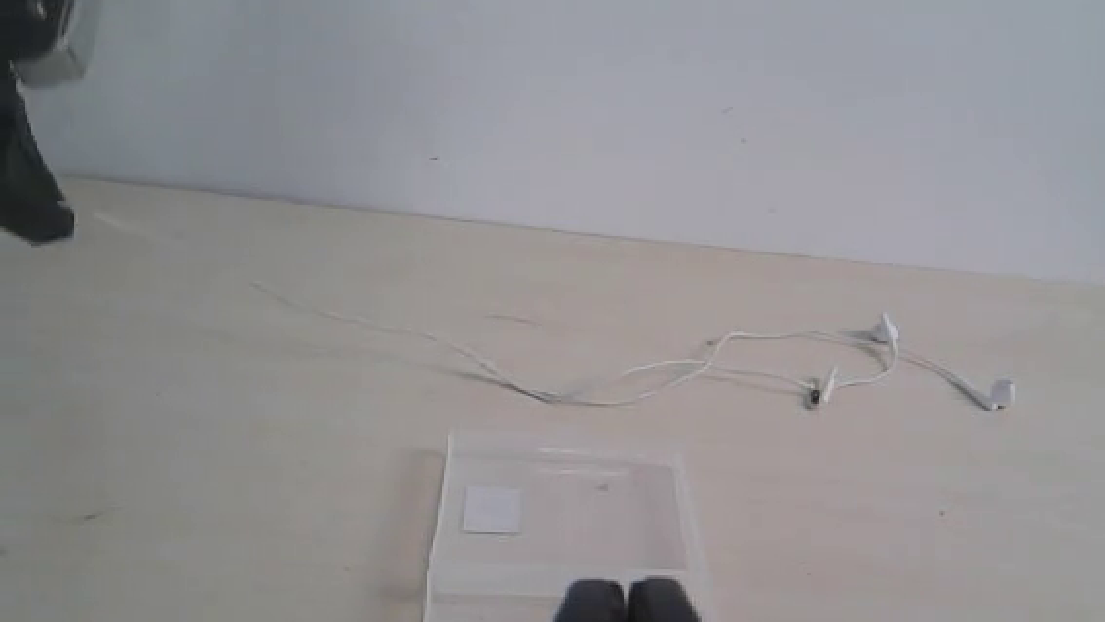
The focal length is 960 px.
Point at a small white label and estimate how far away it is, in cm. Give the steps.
Location: (492, 507)
Edge pixels: (464, 509), (519, 509)
Span in pixels = 519 - 464 = 55 px
Real span ≈ 2.4 cm
Distance = focal length · real span / span in pixels = 960 · 2.4 / 55 = 41.9 cm
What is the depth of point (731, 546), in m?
0.43
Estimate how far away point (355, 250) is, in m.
0.63
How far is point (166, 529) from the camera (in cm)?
39.9
